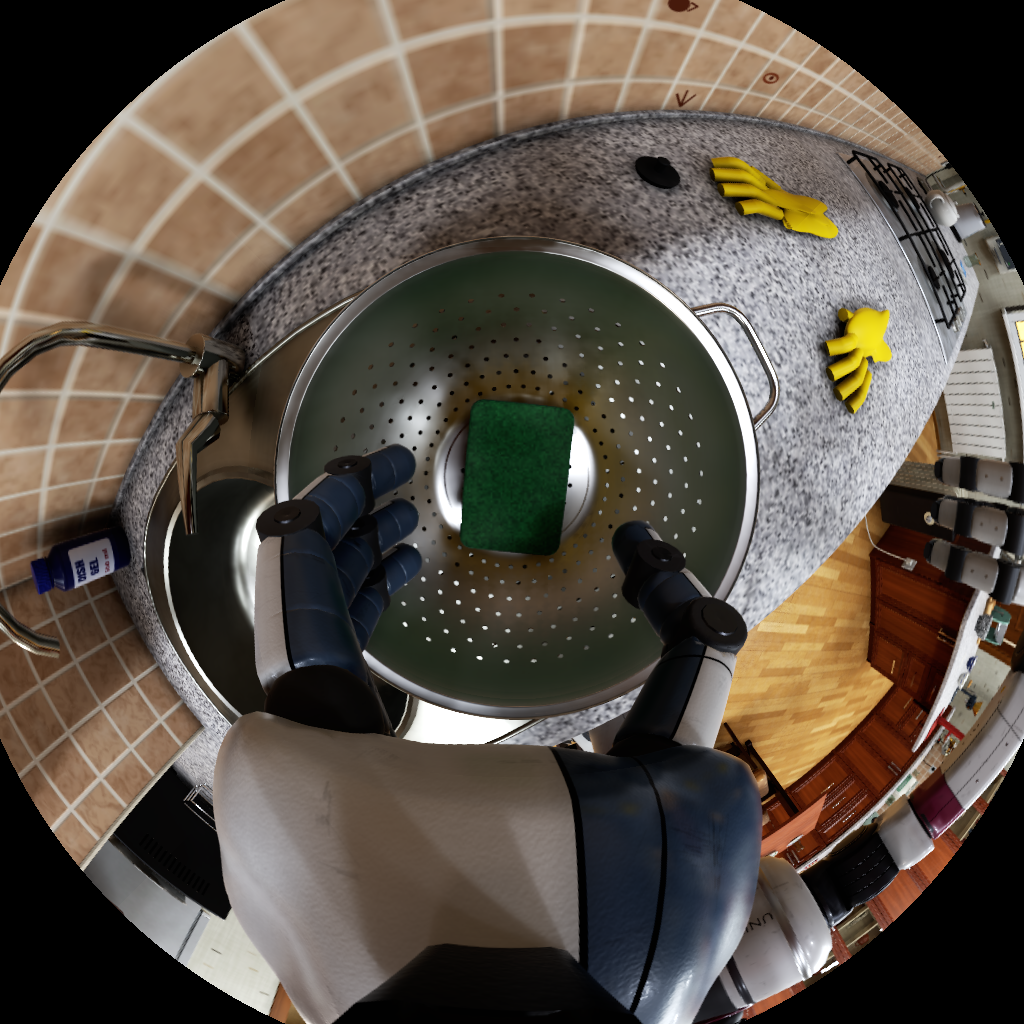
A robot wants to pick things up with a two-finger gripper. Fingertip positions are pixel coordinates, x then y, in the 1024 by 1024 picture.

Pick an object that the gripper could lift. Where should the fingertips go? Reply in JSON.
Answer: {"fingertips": [[847, 303], [869, 367]]}

